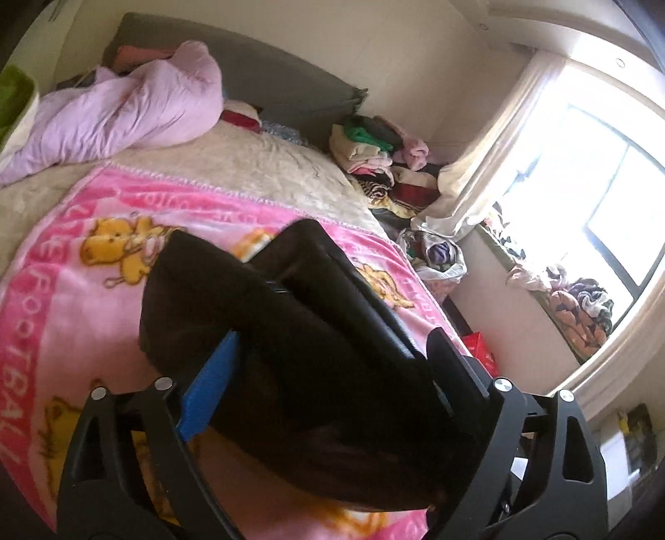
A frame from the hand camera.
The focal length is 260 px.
Prompt: How far does the camera sit from pixel x=521, y=161?
a: 1.7 metres
b: 5.4 metres
c: 3.0 metres
Response: a

Prompt: Which one is farther, camera-wise: pixel x=192, y=187 or pixel x=473, y=78?
a: pixel x=473, y=78
b: pixel x=192, y=187
Response: a

Prompt: Let me check the distance from pixel x=521, y=161 to pixel x=178, y=160.
a: 2.4 metres
b: 5.1 metres
Response: a

Prompt: Tell me the distance from the viewpoint to pixel x=358, y=202.
a: 5.1 metres
b: 10.3 metres
c: 2.5 metres
d: 1.2 metres
Response: d

Prompt: Tell me if pixel x=498, y=347 is nearer to the camera than 0.61 metres.
a: No
b: Yes
Response: a

Prompt: Which is closer: pixel x=380, y=200, pixel x=178, y=160?
a: pixel x=380, y=200
b: pixel x=178, y=160
Response: b

Prompt: Work out how far pixel x=380, y=200 is from pixel x=498, y=347.
a: 0.9 metres
b: 0.6 metres
c: 1.4 metres
Response: c

